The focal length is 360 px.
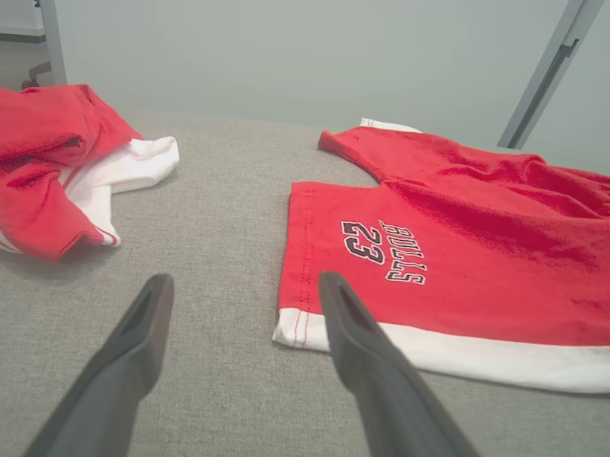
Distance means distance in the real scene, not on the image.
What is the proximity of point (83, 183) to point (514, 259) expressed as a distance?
1.045 feet

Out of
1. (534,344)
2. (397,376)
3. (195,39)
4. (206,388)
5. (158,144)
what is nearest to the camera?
(397,376)

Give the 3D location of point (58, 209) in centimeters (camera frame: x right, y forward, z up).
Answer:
(-14.3, 19.7, 1.2)

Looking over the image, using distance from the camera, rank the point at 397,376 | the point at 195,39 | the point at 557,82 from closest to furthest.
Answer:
the point at 397,376 < the point at 195,39 < the point at 557,82

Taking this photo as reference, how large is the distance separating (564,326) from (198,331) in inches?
8.71

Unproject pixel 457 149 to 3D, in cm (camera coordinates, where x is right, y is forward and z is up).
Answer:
(15.9, 41.9, 8.3)

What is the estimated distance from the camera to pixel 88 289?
0.193 meters

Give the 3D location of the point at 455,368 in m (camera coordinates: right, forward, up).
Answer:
(0.081, 0.205, -0.077)

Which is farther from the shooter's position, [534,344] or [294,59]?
[294,59]

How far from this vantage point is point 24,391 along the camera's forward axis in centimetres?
14.7

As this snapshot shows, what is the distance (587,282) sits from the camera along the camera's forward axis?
10.39 inches

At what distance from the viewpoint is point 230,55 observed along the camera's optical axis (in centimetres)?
70.4

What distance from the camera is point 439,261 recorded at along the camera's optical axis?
26.8cm

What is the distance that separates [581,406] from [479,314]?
6.9 centimetres

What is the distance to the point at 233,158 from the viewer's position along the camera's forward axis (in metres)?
0.350

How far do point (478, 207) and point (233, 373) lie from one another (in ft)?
0.721

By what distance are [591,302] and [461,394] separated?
122 mm

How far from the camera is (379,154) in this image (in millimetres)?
395

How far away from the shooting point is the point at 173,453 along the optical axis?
14.8 cm

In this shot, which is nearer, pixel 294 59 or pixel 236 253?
pixel 236 253

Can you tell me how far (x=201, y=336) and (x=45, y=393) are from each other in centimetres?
7.8

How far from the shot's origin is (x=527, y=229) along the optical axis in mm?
282
